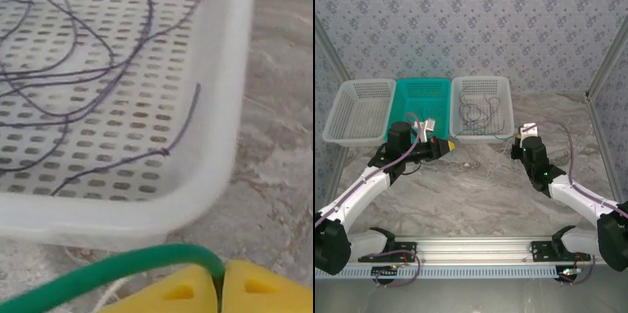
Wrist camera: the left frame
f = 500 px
**Question:** Report the point-to-point distance between the surface at [300, 133] and the surface at [165, 7].
(A) 32.3 cm
(B) 16.3 cm
**Answer:** B

**Question:** Report the point-to-point distance between the surface at [303, 299] and the surface at [127, 3].
(A) 54.3 cm
(B) 78.2 cm
(C) 37.7 cm
**Answer:** C

**Question:** Report the point-to-point distance between the surface at [226, 237] and the surface at [71, 227].
(A) 12.9 cm
(B) 23.0 cm
**Answer:** A

**Question:** What is the distance between the camera and the surface at [300, 133]?
(A) 23.4 cm
(B) 47.1 cm
(C) 33.2 cm
**Answer:** C

**Question:** Report the depth value at the surface at [127, 3].
(A) 41.8 cm
(B) 84.6 cm
**Answer:** A

**Question:** Depth reading at the surface at [159, 106]?
(A) 147.0 cm
(B) 34.7 cm
(C) 16.8 cm
(D) 71.4 cm
**Answer:** B

**Question:** Let me know the depth of the surface at [303, 299].
(A) 2.7 cm
(B) 5.4 cm
(C) 7.7 cm
(D) 3.8 cm
**Answer:** C

